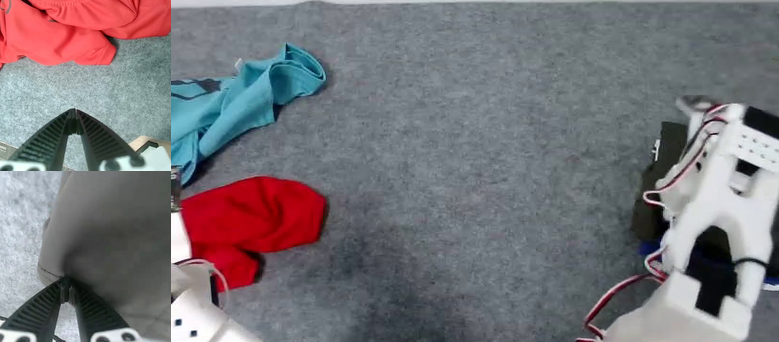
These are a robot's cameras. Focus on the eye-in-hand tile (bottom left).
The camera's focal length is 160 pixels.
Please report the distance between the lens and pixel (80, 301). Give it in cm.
10.4
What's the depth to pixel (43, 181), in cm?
13.6
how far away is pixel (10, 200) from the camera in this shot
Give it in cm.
14.6
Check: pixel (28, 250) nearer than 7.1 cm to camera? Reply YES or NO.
NO
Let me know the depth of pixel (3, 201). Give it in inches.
5.8
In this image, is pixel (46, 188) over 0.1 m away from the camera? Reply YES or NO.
YES
